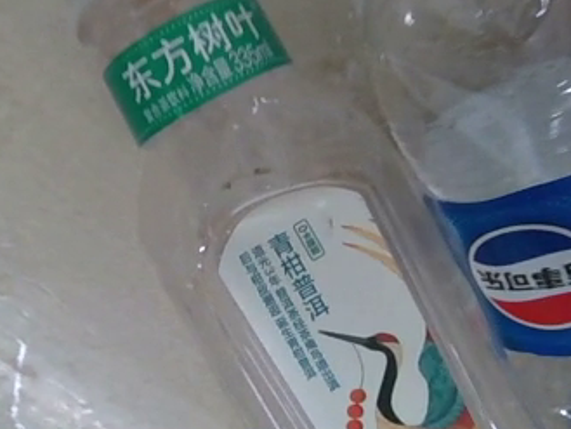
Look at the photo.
### How far away does the spot at (x=137, y=224) sit from the point where this was shot? Roughly is fine.
Depth: 0.19 m.

### Tell me how far into the scene the spot at (x=401, y=11) sits, measured from the camera. Roughly is fine.
0.14 m, roughly.

### How much farther than the spot at (x=280, y=299) is the spot at (x=131, y=278) from the camera? Roughly is fine.
The spot at (x=131, y=278) is farther by 0.06 m.

### Camera distance of the spot at (x=311, y=70)? Roughly is fine.
It's roughly 0.19 m from the lens.

### If I'm looking through this camera, how far away is the spot at (x=557, y=85)? Roughly is fine.
Around 0.13 m.

### Camera distance of the spot at (x=181, y=181)? Roughly is fine.
Somewhere near 0.15 m.

### What's the as-the-crow-flies distance from the spot at (x=311, y=70) to the spot at (x=280, y=299)? Roughly is fine.
About 0.08 m.

